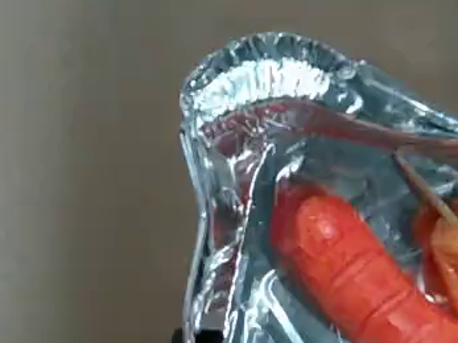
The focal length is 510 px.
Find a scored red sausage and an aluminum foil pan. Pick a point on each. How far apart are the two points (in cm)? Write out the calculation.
Scored red sausage: at (322, 240), depth: about 16.0 cm
Aluminum foil pan: at (275, 106), depth: about 14.2 cm
Difference in the image plane: about 4.2 cm
Depth difference = 16.0 - 14.2 = 1.8 cm
Distance = sqrt(difference in the image plane^2 + depth difference^2) = sqrt(4.2^2 + 1.8^2) = 4.6 cm
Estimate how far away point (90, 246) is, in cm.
17.7
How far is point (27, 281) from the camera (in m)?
0.178
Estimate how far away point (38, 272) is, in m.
0.178
